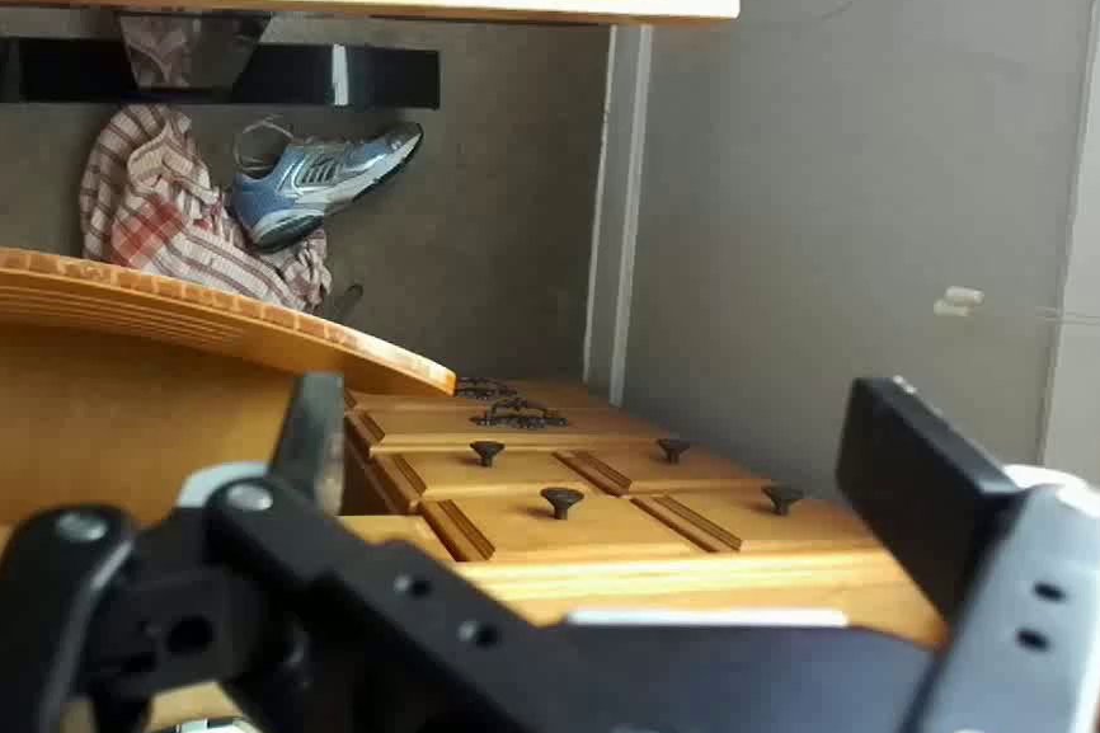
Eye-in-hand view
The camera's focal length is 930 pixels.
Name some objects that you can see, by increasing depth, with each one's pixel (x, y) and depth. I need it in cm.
wooden drawer cabinet: [509, 527], 64.5 cm
wooden drawer cabinet: [746, 520], 68.8 cm
wooden drawer cabinet: [405, 479], 77.8 cm
wooden drawer cabinet: [667, 465], 85.5 cm
wooden drawer cabinet: [454, 427], 95.9 cm
red plaid cloth: [149, 202], 115.8 cm
blue running shoe: [311, 179], 122.7 cm

